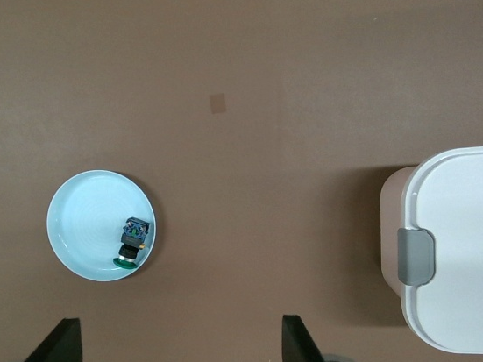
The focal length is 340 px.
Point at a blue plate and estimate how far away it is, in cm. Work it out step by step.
Location: (90, 208)
Edges: (61, 186), (140, 264)
Size in pixels = sqrt((140 - 61)^2 + (264 - 186)^2) = 111 px
True size ≈ 18.3 cm
Depth = focal length * true size / size in pixels = 340 * 18.3 / 111 = 56.1 cm
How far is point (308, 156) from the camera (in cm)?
52.8
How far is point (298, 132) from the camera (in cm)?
52.6
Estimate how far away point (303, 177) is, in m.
0.53
